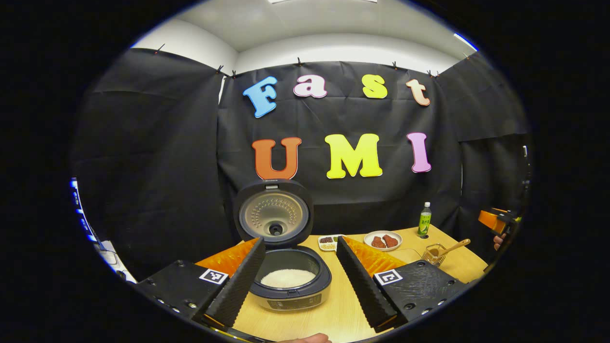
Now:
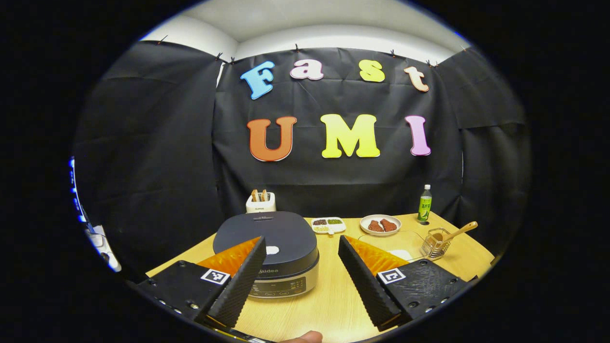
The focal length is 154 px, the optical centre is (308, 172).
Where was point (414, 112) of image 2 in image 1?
[416, 128]
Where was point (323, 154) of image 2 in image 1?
[328, 175]
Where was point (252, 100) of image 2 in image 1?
[256, 119]
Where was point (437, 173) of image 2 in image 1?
[437, 187]
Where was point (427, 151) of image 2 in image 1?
[427, 168]
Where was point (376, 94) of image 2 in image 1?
[379, 111]
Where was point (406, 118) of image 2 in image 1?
[407, 136]
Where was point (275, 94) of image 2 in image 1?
[278, 112]
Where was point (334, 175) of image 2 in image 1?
[338, 195]
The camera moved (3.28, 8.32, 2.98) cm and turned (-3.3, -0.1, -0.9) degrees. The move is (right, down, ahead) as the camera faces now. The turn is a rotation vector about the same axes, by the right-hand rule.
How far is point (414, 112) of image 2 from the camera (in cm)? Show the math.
Match in image 1: (416, 128)
Lens distortion: too large to triangulate
Depth by eye ≈ 76.5 cm
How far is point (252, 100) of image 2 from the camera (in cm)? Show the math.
Match in image 1: (256, 119)
Lens distortion: too large to triangulate
Depth by eye ≈ 88.3 cm
